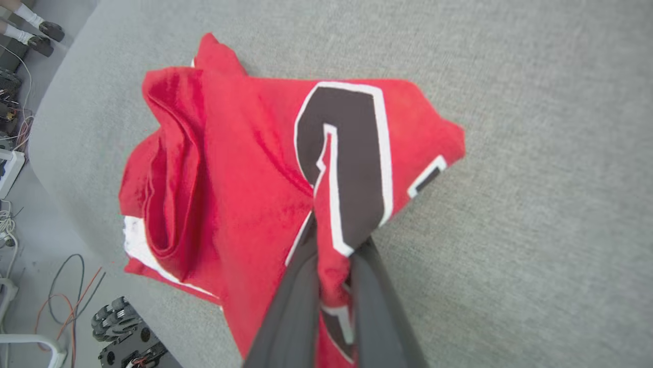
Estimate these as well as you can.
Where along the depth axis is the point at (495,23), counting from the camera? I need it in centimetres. 15.0 centimetres
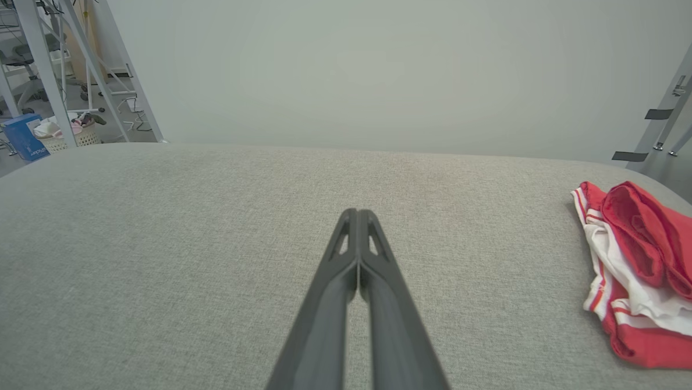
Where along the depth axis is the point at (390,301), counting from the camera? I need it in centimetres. 6.9 centimetres
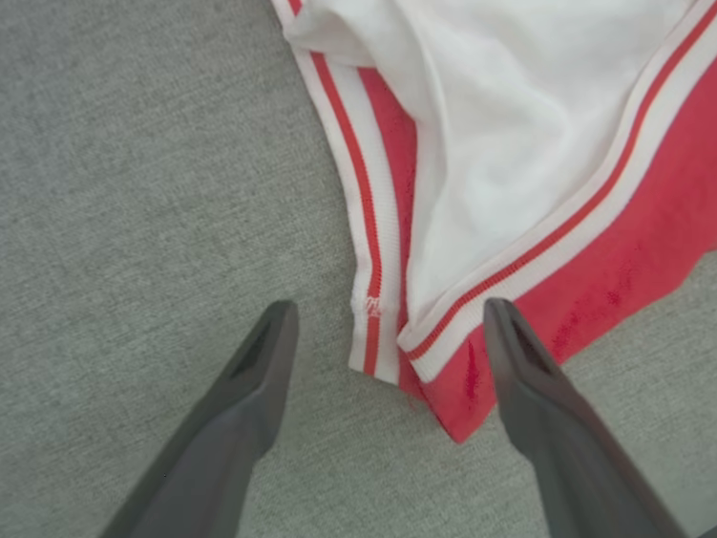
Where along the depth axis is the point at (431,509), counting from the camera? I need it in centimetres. 16.1 centimetres
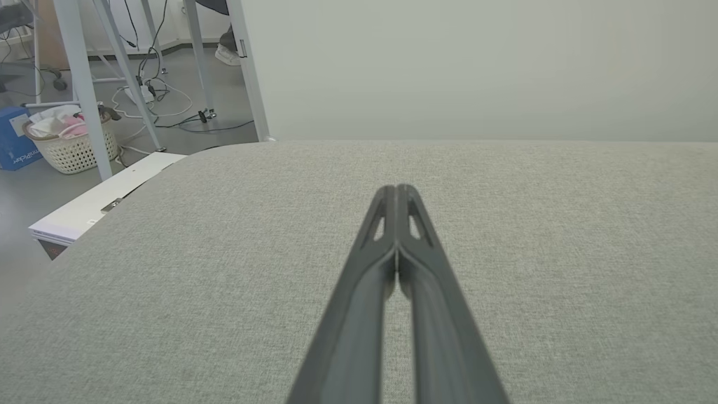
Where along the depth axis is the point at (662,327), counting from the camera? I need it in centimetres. 21.3 centimetres
